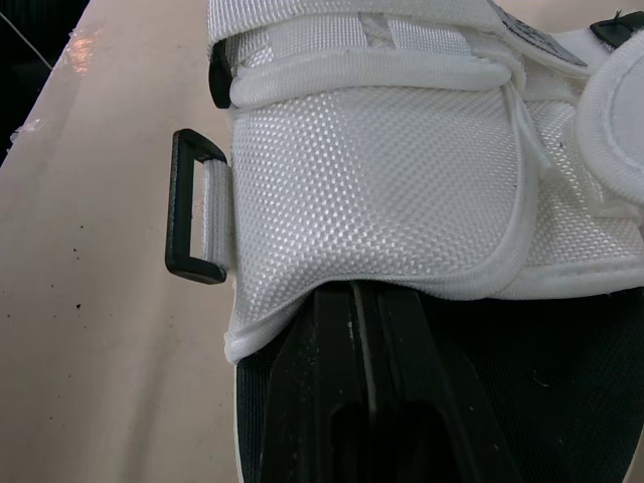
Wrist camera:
Let me know how far beyond the point at [435, 236] the point at [572, 171] sits along the viewing direction. (in inches)
0.8in
Let me know how far beyond the point at [236, 21] the point at [146, 182] sits along the viewing direction.
[A] 6.1in [B] 3.1in
B
Let me know how far beyond the point at [411, 328] the point at [432, 27] sits along the viewing direction.
[A] 4.1in [B] 1.1in [C] 2.1in [D] 8.1in
B
the depth at the point at [540, 287]?
[A] 2.1in [B] 3.3in
B
